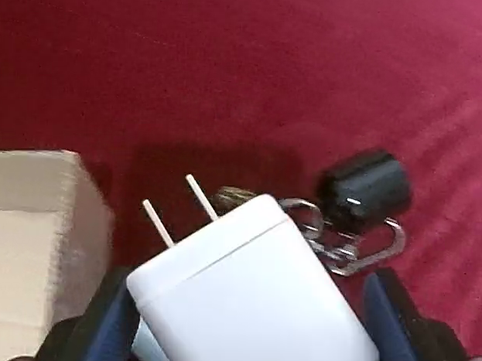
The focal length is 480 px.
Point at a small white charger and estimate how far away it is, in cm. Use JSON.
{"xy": [264, 340], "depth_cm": 9.7}
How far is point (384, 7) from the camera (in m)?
0.325
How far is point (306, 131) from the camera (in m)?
0.276
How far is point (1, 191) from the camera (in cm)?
21.0
